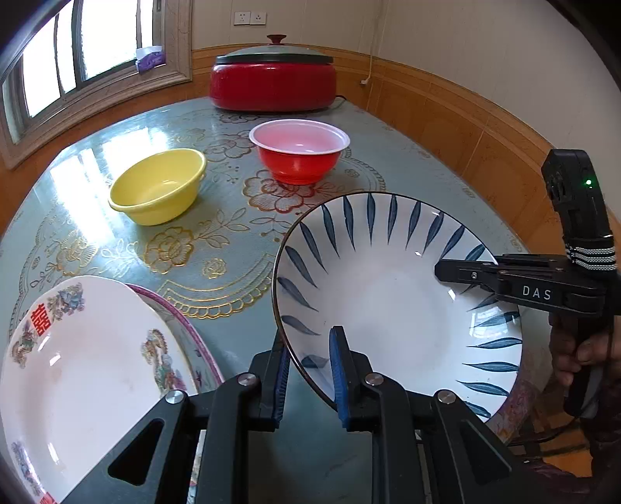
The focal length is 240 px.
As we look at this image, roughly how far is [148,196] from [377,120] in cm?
53.8

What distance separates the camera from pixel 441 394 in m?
0.064

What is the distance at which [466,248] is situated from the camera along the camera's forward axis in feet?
0.561

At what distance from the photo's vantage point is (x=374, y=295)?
18.1 centimetres

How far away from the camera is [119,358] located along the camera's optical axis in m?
0.109

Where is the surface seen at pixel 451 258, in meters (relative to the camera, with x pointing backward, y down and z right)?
(-0.180, -0.011, 0.123)

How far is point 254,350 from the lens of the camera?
157 millimetres

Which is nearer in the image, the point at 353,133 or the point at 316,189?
the point at 316,189

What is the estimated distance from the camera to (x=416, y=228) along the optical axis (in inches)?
7.44

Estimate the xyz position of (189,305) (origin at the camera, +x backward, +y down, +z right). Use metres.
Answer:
(-0.170, 0.027, -0.094)

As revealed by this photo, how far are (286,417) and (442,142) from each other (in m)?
1.331

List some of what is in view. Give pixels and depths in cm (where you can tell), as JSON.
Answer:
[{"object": "red bowl", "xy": [299, 151]}, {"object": "pink-rimmed plate", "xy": [185, 330], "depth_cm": 12.9}, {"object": "red electric pot", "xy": [271, 77], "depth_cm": 36.5}, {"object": "red character", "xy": [40, 319]}, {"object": "yellow bowl", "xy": [159, 186], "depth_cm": 24.1}]

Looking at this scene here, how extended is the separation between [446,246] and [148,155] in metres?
0.460

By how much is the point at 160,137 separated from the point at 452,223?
52.0 cm

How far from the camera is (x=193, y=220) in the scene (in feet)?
0.735

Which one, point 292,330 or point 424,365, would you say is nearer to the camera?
point 292,330

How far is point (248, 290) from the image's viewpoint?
0.605 ft

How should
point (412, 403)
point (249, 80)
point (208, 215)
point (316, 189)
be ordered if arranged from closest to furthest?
point (412, 403) → point (208, 215) → point (316, 189) → point (249, 80)
